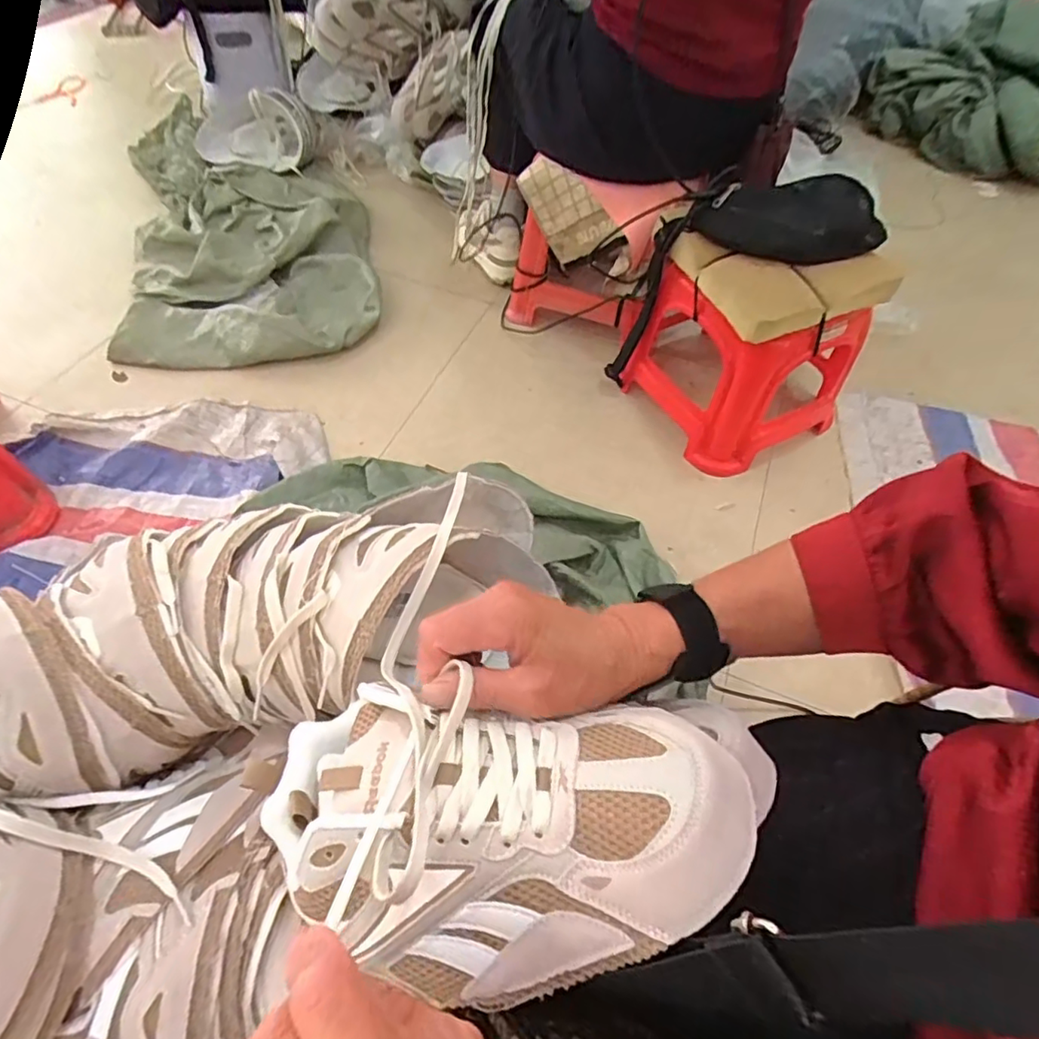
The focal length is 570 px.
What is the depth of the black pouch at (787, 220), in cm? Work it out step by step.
Edge pixels: (689, 229), (875, 204)
Real span ≈ 25.0 cm
Span in the image = √((875 - 689)² + (229 - 204)²) = 188 px
Distance from the camera = focal length × real span / span in the image = 570 × 25.0 / 188 = 75.8 cm
